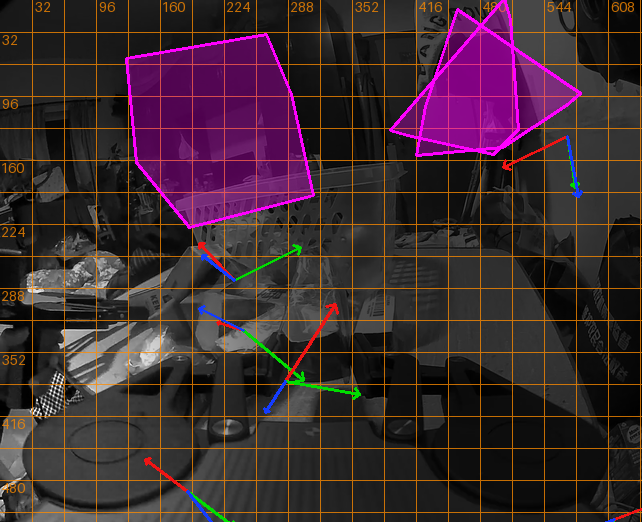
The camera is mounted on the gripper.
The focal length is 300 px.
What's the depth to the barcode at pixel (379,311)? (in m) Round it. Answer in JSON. {"value_m": 0.2}
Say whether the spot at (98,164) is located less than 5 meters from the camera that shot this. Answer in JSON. {"value": true}
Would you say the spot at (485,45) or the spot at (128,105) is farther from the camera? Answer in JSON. {"value": "spot at (128,105)"}
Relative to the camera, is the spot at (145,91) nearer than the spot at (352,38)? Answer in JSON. {"value": false}
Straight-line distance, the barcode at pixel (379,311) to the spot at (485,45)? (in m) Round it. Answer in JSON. {"value_m": 1.3}
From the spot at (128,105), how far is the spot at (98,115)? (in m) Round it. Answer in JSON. {"value_m": 0.4}
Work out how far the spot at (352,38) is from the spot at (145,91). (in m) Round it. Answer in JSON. {"value_m": 2.4}
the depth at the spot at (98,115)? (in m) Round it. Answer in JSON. {"value_m": 2.7}
